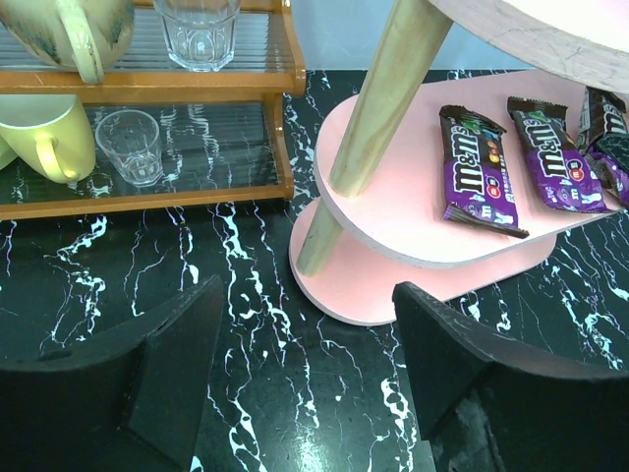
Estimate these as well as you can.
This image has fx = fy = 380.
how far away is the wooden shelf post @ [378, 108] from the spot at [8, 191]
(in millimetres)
My estimate is 449 millimetres.
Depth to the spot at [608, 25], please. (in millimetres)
Roughly 141 millimetres.
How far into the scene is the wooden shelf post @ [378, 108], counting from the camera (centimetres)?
Looks like 22 centimetres.
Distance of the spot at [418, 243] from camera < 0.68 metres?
Yes
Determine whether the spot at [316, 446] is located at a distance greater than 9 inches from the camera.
Yes
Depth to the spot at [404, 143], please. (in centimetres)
It's about 32 centimetres away.
